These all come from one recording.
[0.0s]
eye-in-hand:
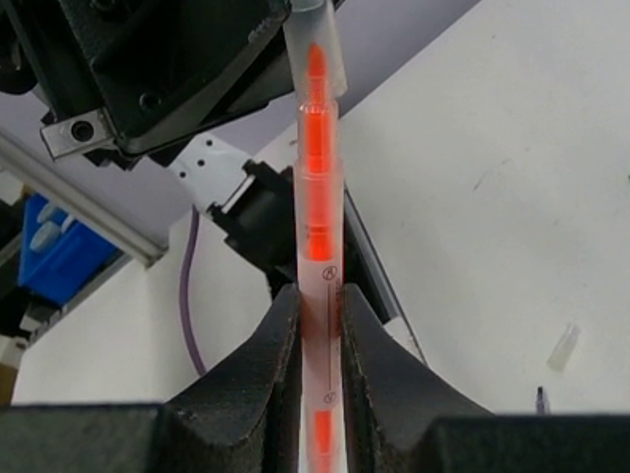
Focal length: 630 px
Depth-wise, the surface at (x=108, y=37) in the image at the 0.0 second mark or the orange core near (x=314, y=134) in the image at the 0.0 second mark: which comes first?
orange core near (x=314, y=134) in the image at the 0.0 second mark
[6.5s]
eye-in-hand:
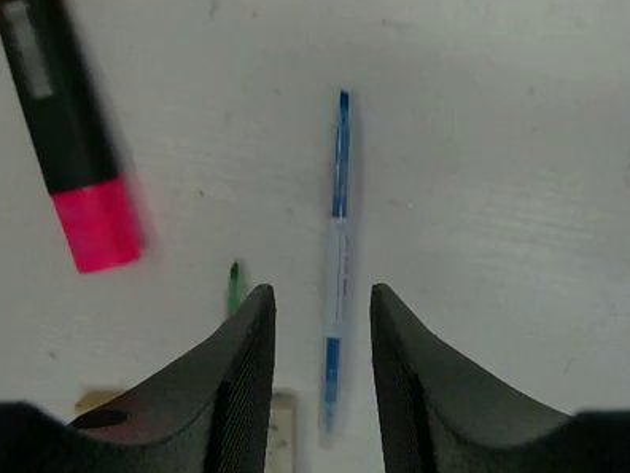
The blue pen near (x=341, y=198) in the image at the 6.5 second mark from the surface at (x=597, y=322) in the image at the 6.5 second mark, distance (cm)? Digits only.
10.9
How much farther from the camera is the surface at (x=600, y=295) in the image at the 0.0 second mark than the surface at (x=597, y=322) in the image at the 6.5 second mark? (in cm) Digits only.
19.9
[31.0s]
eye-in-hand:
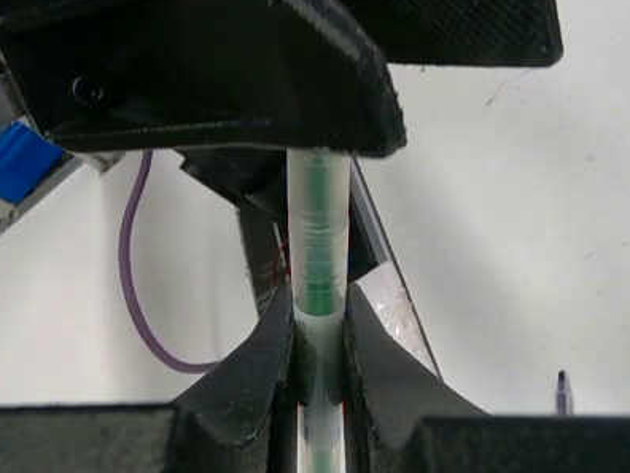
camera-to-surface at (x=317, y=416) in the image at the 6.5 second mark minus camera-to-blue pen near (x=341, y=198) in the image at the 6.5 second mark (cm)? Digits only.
3.5
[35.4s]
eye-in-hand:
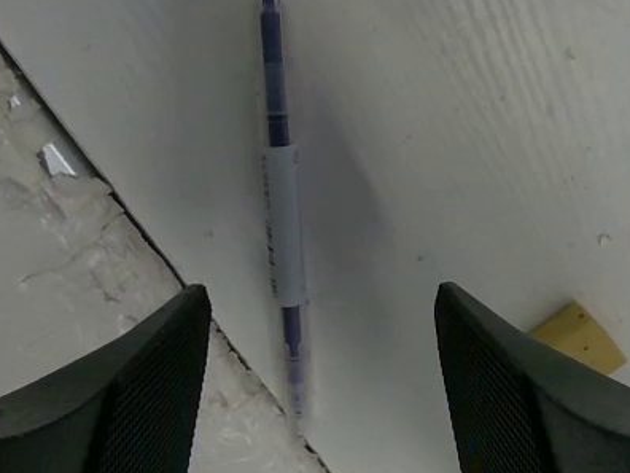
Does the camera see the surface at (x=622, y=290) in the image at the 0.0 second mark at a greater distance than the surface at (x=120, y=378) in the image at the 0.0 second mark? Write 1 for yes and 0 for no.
0
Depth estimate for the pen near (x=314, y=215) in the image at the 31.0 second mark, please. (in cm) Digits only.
10.3
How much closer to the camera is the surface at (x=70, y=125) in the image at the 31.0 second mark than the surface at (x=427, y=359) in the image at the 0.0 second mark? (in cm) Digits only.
38.5
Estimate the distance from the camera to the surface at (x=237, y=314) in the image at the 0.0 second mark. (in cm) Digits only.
69.7
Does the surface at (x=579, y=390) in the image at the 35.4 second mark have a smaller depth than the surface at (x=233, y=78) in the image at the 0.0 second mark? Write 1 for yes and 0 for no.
1
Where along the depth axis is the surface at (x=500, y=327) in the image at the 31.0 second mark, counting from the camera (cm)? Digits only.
38.1
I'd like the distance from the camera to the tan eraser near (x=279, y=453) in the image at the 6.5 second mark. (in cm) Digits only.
26.6
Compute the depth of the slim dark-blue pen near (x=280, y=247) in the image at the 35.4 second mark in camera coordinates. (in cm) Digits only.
17.7
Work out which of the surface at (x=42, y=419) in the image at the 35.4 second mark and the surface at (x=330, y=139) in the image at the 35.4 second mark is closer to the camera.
surface at (x=42, y=419) in the image at the 35.4 second mark
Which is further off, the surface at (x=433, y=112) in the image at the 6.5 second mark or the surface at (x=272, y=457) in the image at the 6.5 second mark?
surface at (x=272, y=457) in the image at the 6.5 second mark
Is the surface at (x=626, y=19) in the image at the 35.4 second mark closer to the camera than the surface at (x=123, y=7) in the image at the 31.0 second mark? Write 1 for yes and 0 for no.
0
